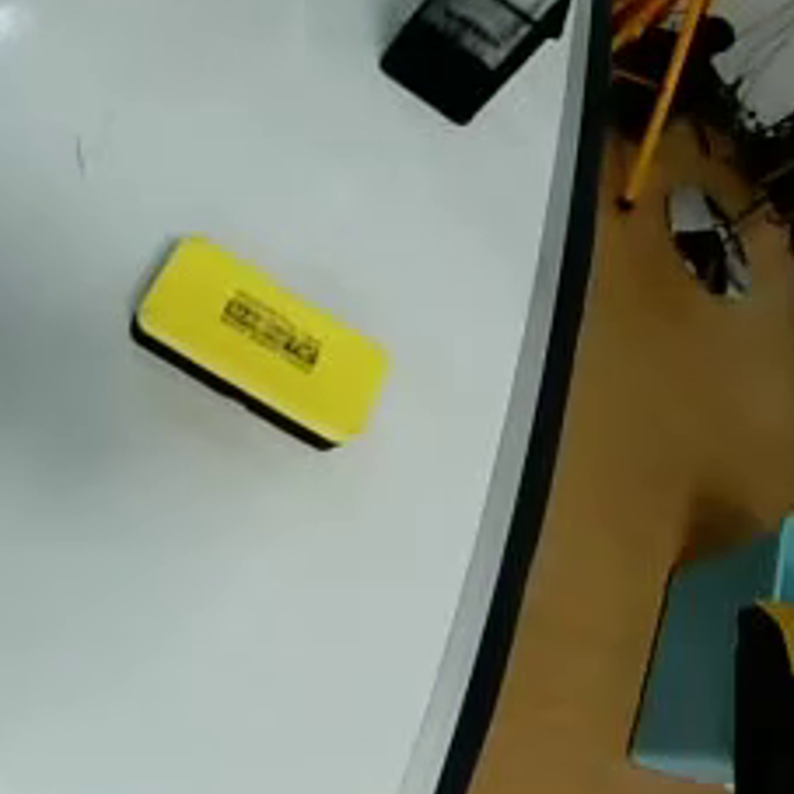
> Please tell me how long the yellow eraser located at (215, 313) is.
0.109 metres
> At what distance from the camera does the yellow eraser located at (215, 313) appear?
0.310 metres
